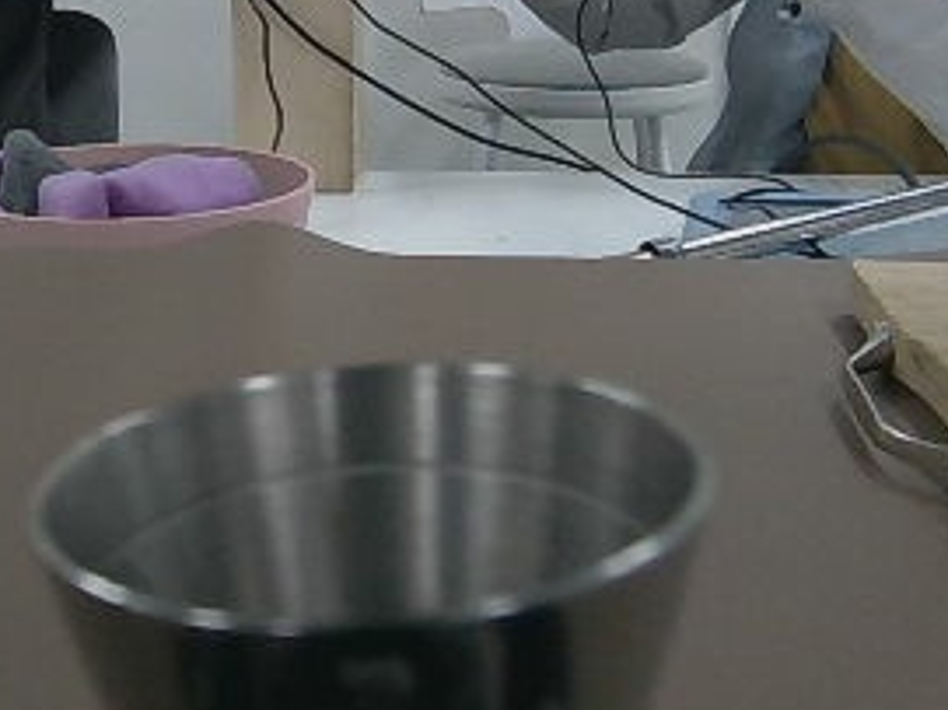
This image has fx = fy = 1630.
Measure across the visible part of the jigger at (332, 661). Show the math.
True size ≈ 5.1 cm
Opposite edges: (85, 661), (659, 661)
Apparent size = 659 - 85 = 574 px
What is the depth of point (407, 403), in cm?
19.4
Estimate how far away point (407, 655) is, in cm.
12.8
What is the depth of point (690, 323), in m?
0.545
